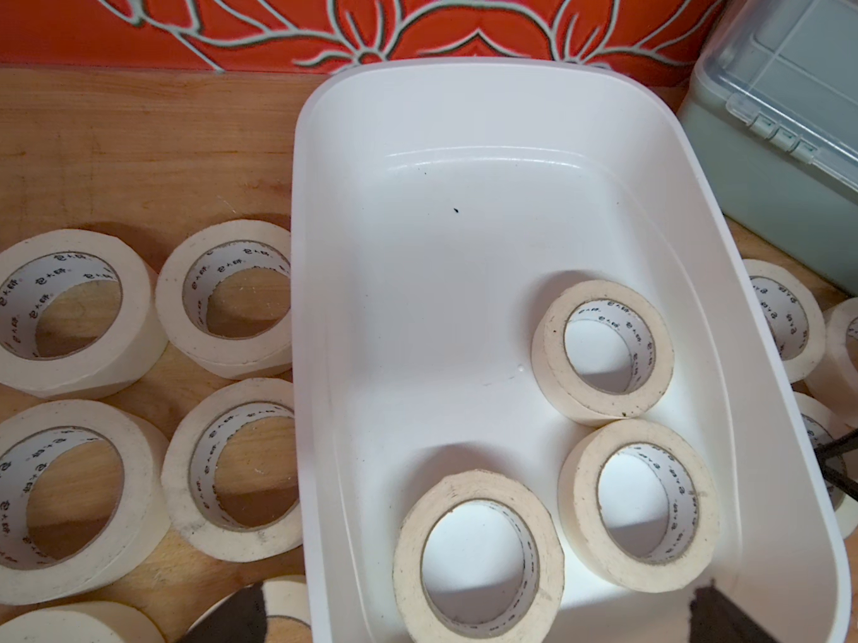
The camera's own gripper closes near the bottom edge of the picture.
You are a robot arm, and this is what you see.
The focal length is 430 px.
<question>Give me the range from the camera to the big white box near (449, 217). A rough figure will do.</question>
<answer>41 cm</answer>
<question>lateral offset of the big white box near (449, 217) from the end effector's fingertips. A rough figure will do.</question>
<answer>left 2 cm</answer>
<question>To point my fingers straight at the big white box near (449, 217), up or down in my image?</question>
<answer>up</answer>
